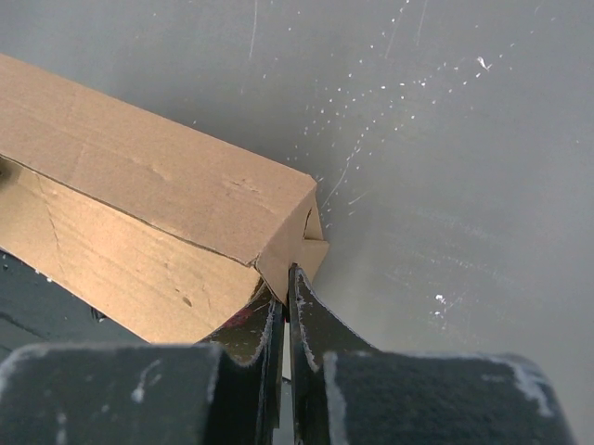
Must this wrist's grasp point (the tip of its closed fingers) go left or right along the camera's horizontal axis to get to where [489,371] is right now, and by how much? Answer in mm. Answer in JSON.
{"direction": "right", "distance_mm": 21}

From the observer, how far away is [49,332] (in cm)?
36.5

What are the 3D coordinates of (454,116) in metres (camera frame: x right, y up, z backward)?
(0.131, 0.091, -0.300)

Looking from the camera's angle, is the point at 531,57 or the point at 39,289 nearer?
the point at 531,57

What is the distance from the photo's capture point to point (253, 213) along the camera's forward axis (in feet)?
0.389

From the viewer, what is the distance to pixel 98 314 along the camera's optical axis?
1.178ft

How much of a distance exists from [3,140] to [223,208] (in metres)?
0.086

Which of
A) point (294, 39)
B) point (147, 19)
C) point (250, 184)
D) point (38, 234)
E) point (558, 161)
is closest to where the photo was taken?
point (250, 184)

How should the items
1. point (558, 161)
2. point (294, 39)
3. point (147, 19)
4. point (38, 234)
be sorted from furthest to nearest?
point (147, 19)
point (294, 39)
point (558, 161)
point (38, 234)

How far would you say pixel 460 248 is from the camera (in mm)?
298

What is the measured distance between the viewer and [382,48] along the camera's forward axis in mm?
311

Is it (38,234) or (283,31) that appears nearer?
(38,234)

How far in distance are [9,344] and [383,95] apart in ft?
1.457

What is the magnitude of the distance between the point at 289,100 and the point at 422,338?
0.777 ft

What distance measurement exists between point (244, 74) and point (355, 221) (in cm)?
16.9

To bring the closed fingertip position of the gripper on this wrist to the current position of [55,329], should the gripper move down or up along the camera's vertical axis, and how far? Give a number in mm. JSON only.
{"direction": "down", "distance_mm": 85}

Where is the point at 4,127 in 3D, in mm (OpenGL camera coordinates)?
(-108, 36, -133)

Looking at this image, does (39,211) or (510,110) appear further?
(510,110)

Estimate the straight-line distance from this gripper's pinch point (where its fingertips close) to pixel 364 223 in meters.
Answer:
0.176

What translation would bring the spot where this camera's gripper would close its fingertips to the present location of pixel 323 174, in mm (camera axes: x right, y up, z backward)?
(27, 65, -170)

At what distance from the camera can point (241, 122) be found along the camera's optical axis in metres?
0.334

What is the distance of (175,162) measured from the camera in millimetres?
130

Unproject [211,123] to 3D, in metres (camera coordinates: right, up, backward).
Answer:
(-0.080, 0.095, -0.340)

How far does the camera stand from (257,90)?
0.332 m

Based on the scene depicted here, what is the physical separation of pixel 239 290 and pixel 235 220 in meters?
0.033

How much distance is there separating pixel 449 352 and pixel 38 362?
0.317m

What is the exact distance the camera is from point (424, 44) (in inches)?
11.99
